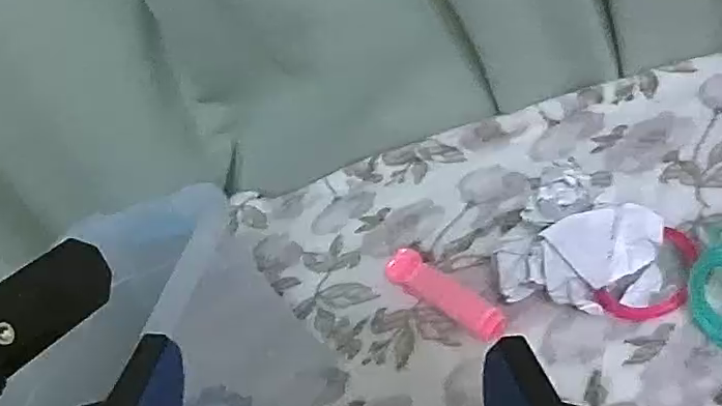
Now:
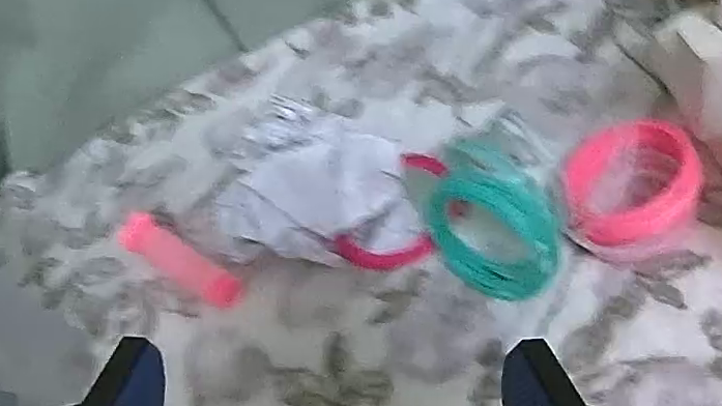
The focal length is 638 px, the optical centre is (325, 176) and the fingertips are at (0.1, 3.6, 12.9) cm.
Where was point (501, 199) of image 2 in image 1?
out of view
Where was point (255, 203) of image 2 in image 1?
[547, 253]
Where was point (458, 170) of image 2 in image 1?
[717, 245]
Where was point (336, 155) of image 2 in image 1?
[615, 221]
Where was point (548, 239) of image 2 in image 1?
out of view
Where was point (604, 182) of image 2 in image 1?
out of view
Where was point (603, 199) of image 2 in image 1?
out of view
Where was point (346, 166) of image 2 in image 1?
[620, 230]
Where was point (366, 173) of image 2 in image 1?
[634, 239]
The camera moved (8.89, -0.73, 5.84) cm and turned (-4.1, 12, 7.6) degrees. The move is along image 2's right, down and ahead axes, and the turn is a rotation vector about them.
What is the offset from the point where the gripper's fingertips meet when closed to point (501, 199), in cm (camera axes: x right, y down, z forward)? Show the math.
In image 1: out of view, so can't triangulate
Estimated depth ~ 24.2 cm
Right of the camera ~ 6.9 cm
Down from the camera ~ 0.9 cm
Offset = (right, down, depth) - fingertips = (6.9, 0.9, 24.2) - (0.1, 3.6, 12.9) = (6.8, -2.7, 11.3) cm
Would the fingertips close on that exact spot? no
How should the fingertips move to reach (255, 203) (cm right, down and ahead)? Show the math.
In image 1: (547, 253)
Lens distortion: too large to triangulate
Estimated depth ~ 31.1 cm
Right of the camera = (x - centre x) * depth / focal length = (255 - 325) * 31.1 / 638 = -3.4 cm
Down from the camera = (y - centre y) * depth / focal length = (203 - 176) * 31.1 / 638 = 1.3 cm
Offset = (right, down, depth) - fingertips = (-3.4, 1.3, 31.1) - (0.1, 3.6, 12.9) = (-3.5, -2.3, 18.2) cm
Would the fingertips close on that exact spot? no
